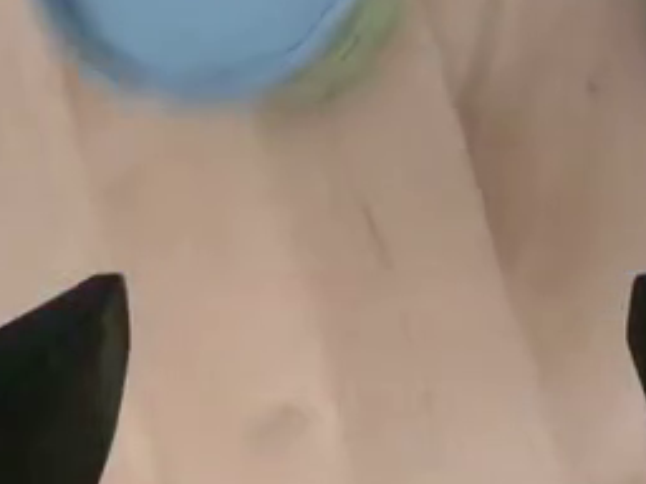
Query: Let me know the depth of the point at (637,424).
a) 10.8 centimetres b) 18.9 centimetres
Result: b
Query: Let me know the depth of the point at (59,331).
a) 4.6 centimetres b) 8.6 centimetres
Result: b
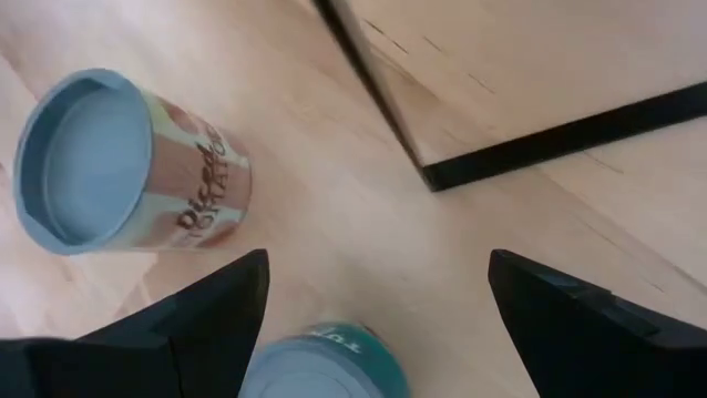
Query: Let me know the depth of the point at (389,175).
a) 25.7 centimetres b) 14.9 centimetres
Result: b
Query: Let me know the depth of the point at (603,189).
a) 8.4 centimetres b) 12.5 centimetres c) 18.6 centimetres
Result: b
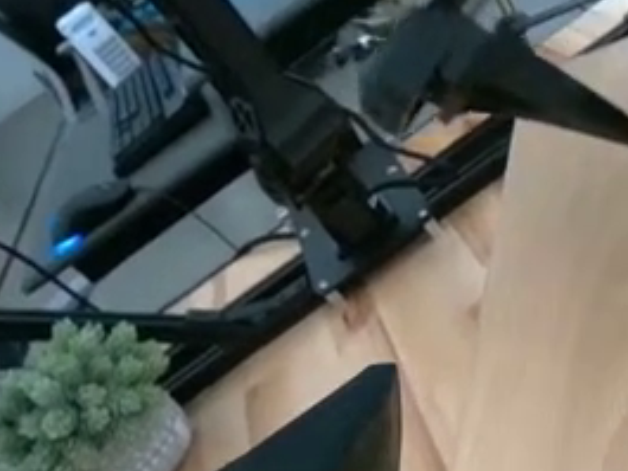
Query: Let me know the depth of the point at (330,318).
a) 117.6 centimetres b) 68.2 centimetres
Result: b
Query: Let me know the depth of the point at (444,76).
a) 11.7 centimetres b) 122.0 centimetres c) 55.8 centimetres d) 25.5 centimetres
Result: d
